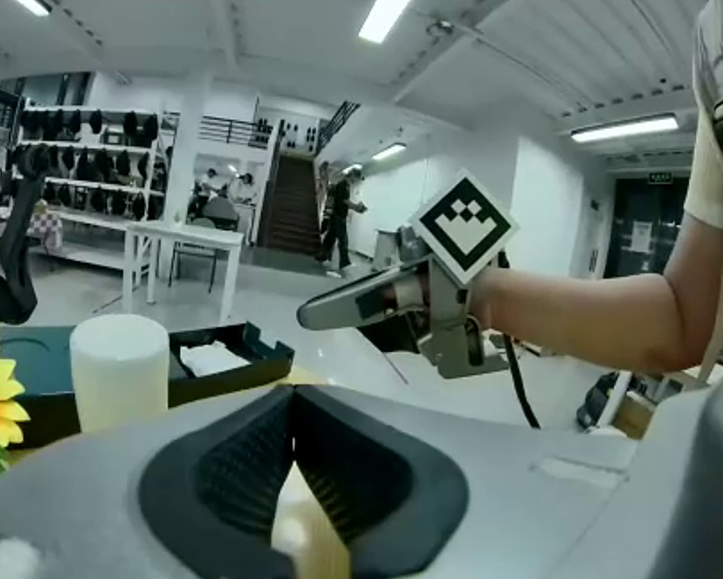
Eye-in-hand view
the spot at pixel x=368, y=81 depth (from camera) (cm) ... 288.5
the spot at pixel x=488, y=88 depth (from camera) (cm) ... 263.1
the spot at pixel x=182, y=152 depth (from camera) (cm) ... 234.3
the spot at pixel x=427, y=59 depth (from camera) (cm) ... 216.9
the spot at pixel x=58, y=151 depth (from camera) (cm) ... 144.2
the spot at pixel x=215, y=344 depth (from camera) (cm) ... 42.1
